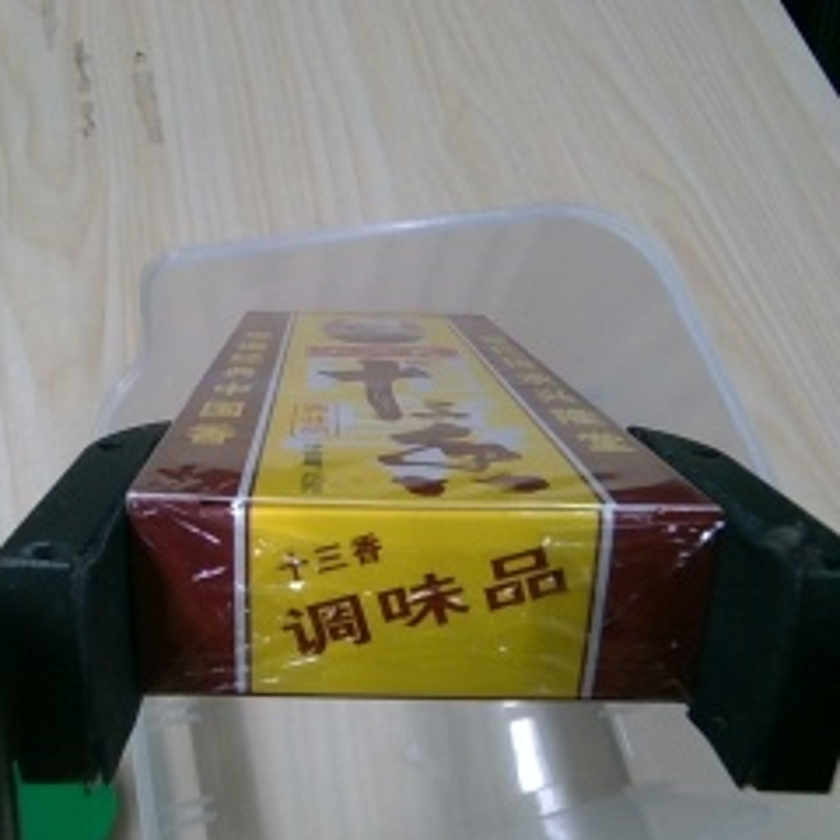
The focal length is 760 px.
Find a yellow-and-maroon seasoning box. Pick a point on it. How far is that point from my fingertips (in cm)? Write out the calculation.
Where the fingertips would meet: at (381, 479), depth ≈ 11.2 cm
Yellow-and-maroon seasoning box: at (421, 537), depth ≈ 7.6 cm
Forward = object depth - fingertip depth = 7.6 - 11.2 = -3.6 cm
Right of the fingertips ≈ 0.1 cm
Down from the fingertips ≈ 0.3 cm
Total distance = sqrt(forward^2 + right^2 + down^2) = sqrt((-3.6)^2 + 0.1^2 + 0.3^2) = 3.6 cm
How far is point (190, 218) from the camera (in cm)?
28.6
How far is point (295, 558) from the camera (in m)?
0.08
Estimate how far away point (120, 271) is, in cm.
27.4
